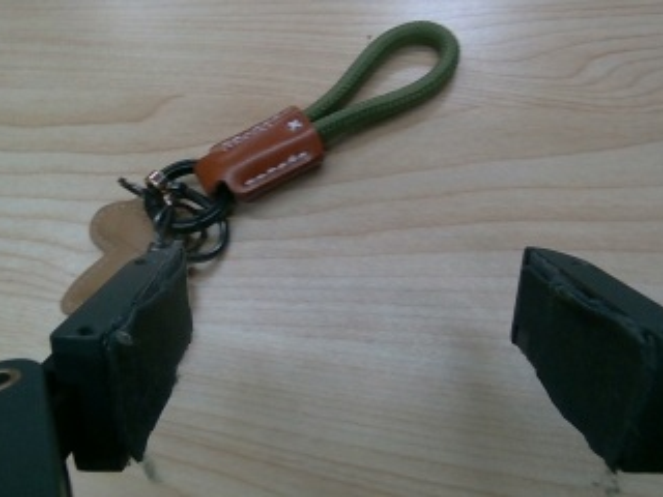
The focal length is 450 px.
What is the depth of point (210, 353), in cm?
12.7
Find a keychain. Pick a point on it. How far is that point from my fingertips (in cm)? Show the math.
Where the fingertips would meet: at (351, 274), depth: about 11.2 cm
Keychain: at (257, 160), depth: about 13.8 cm
Forward = object depth - fingertip depth = 13.8 - 11.2 = 2.6 cm
Right of the fingertips: about -2.7 cm
Down from the fingertips: about -3.3 cm
Straight-line distance = sqrt(forward^2 + right^2 + down^2) = sqrt(2.6^2 + (-2.7)^2 + (-3.3)^2) = 5.0 cm
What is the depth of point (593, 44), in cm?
16.1
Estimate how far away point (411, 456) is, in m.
0.111
